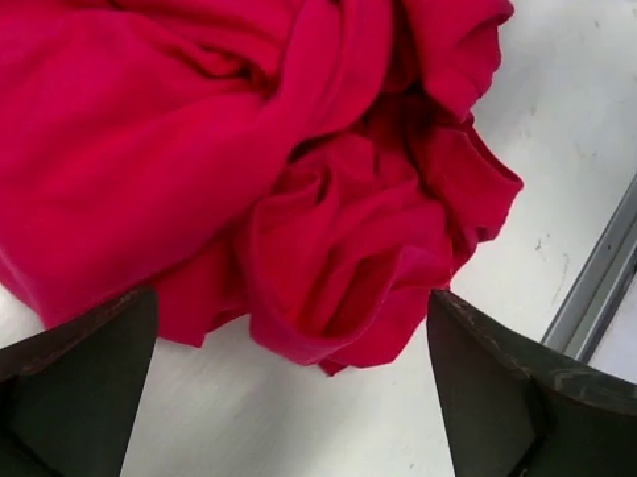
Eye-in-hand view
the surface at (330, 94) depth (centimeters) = 17.2
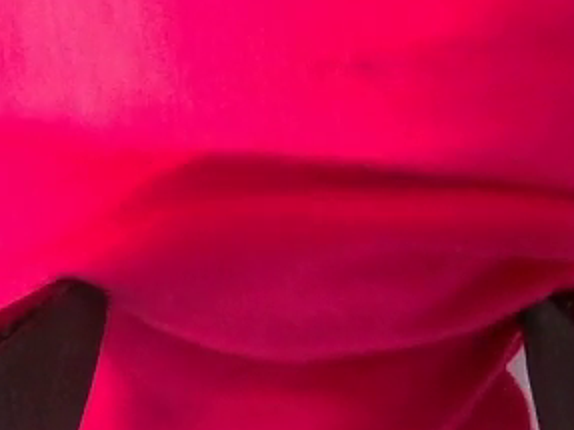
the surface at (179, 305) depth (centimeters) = 14.2
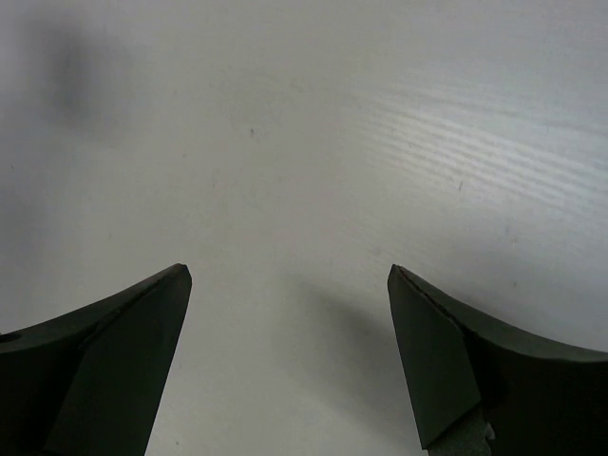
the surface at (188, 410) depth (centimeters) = 31.5
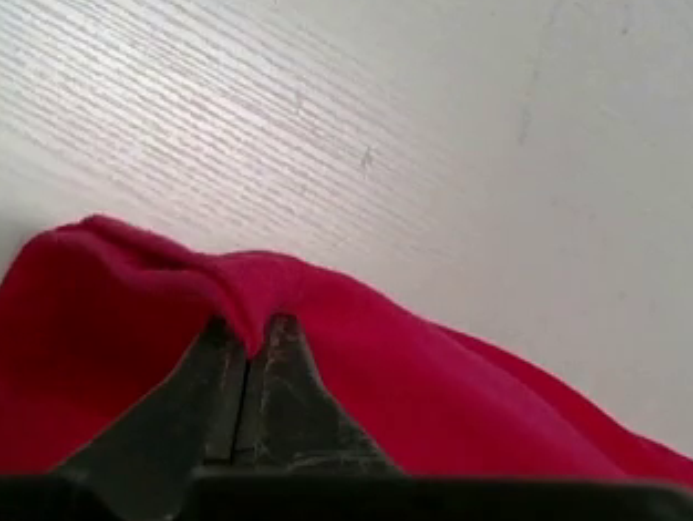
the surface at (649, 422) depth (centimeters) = 36.4
